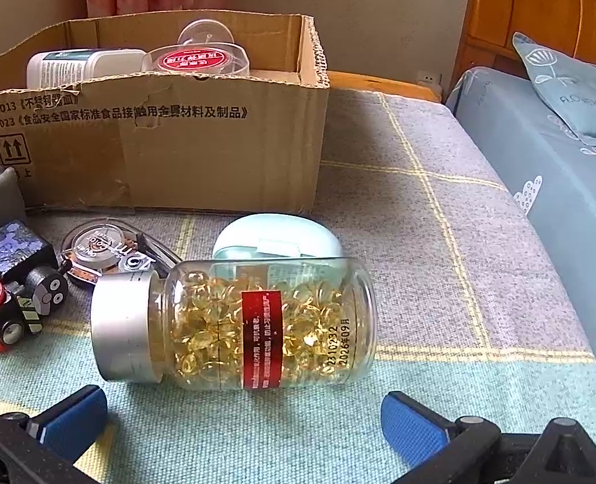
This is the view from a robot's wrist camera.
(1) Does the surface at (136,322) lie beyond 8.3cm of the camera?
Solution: yes
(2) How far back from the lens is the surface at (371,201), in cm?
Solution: about 25.2cm
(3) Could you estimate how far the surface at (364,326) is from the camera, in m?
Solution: about 0.137m
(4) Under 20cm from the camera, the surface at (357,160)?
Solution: no
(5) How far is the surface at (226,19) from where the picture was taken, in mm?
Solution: about 365mm
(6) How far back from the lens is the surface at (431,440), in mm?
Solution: about 98mm
